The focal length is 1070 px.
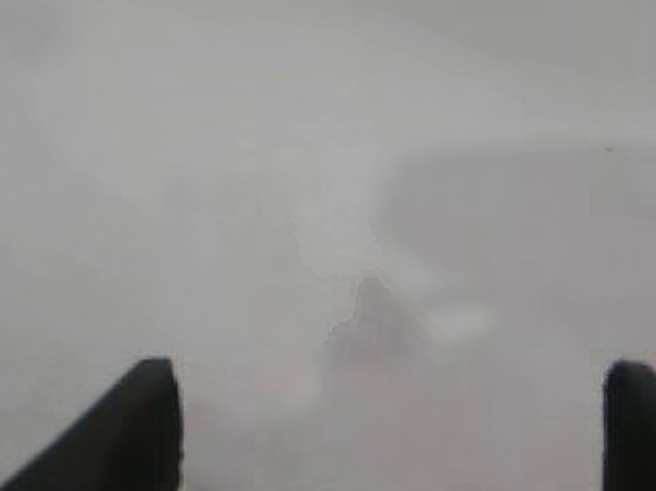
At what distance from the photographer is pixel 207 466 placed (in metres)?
0.288

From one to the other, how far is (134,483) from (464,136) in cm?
19.4

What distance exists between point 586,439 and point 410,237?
0.223 ft

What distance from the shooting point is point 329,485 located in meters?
0.282

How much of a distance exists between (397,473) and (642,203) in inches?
3.68

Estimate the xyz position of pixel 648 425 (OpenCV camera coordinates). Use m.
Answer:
(0.031, 0.017, 0.104)

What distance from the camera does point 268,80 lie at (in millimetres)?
297

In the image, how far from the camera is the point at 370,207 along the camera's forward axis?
28.8cm

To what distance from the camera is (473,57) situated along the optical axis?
28.6 cm

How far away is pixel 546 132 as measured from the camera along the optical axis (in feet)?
0.918

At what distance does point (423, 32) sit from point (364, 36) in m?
0.016

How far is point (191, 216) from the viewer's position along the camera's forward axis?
11.72 inches

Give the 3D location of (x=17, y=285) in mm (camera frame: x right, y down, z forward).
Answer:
(-86, 11, 306)

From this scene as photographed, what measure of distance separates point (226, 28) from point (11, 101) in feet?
0.216

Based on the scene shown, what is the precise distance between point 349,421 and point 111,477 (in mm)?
189

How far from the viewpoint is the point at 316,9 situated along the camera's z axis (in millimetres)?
296

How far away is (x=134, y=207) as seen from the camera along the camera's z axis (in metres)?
0.301

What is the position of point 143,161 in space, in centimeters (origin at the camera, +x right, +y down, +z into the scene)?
(-5.1, -2.4, 30.2)
